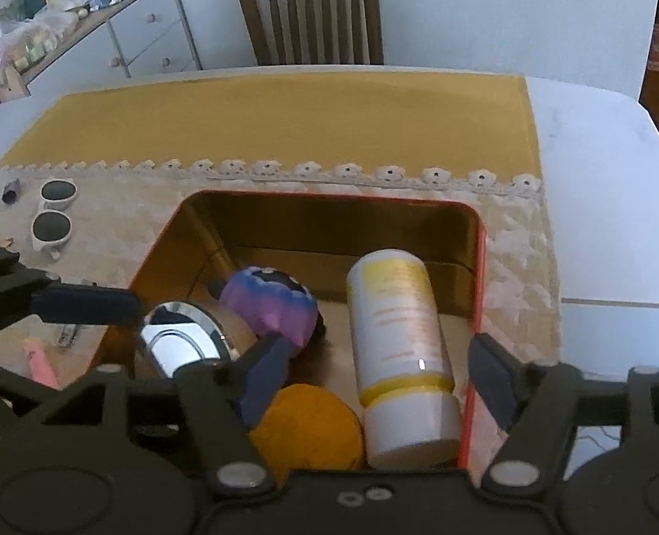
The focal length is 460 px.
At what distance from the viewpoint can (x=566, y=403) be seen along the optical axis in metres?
0.074

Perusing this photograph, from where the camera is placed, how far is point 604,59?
0.937 meters

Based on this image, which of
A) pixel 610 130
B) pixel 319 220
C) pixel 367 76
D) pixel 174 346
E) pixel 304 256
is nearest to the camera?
pixel 174 346

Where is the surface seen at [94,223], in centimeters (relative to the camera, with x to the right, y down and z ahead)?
(-21.5, -3.7, 38.2)

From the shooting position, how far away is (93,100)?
56.6cm

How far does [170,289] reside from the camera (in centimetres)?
26.6

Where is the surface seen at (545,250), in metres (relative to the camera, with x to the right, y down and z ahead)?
(0.138, -0.010, 0.274)

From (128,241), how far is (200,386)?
30.7 cm

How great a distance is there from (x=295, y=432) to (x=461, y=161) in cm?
25.1

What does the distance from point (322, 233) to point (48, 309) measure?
16.4 centimetres

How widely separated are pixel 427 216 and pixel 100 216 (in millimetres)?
300

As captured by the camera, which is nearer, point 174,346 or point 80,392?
point 80,392

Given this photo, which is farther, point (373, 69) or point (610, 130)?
point (373, 69)

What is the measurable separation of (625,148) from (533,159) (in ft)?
0.301

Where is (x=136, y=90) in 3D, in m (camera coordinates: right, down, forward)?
(-0.262, -0.228, 0.545)

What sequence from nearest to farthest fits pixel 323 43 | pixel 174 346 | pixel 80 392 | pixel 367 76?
pixel 80 392, pixel 174 346, pixel 367 76, pixel 323 43

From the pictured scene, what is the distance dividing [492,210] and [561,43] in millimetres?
947

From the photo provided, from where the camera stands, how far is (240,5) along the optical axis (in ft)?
3.579

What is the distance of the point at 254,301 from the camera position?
223 mm

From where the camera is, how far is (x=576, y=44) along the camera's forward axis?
3.071 feet

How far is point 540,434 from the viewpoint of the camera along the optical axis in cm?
6.6

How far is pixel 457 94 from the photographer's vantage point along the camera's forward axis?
403 millimetres

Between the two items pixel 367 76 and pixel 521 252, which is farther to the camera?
pixel 367 76
